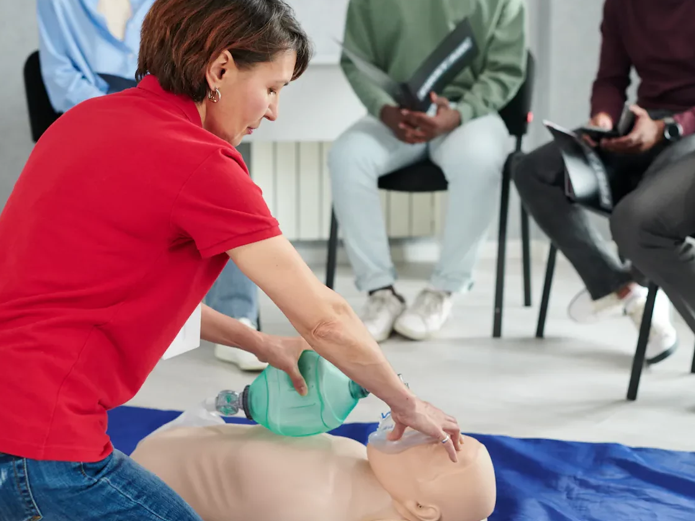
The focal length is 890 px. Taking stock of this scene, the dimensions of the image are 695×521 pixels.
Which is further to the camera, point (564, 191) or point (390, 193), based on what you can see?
point (390, 193)

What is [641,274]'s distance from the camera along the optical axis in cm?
231

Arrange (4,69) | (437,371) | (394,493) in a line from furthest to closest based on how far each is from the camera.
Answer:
(4,69) → (437,371) → (394,493)

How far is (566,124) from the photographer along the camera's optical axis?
3.72 metres

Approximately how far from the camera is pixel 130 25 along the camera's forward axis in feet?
8.47

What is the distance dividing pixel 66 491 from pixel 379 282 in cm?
171

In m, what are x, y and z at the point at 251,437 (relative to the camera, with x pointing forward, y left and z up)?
(1.31, 0.14, -0.26)

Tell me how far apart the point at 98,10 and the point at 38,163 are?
1.76m

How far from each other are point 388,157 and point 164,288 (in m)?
1.65

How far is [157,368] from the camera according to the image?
2.33 metres

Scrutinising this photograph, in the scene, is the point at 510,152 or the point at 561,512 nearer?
the point at 561,512

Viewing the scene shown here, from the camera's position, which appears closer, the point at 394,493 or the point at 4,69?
the point at 394,493

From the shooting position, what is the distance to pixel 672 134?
2.20 m

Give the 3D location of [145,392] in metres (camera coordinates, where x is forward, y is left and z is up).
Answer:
(2.14, 0.49, -0.32)

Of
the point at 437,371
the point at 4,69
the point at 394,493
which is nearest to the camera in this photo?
the point at 394,493

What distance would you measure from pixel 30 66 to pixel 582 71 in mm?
2208

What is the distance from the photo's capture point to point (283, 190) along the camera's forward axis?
11.9 ft

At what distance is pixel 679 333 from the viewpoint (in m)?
2.63

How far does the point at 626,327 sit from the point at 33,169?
2.10 metres

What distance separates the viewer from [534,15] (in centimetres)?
373

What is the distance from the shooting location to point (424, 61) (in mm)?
2539

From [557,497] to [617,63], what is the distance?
1.49 m

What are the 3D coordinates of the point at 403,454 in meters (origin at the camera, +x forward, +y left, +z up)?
(1.27, -0.08, -0.27)
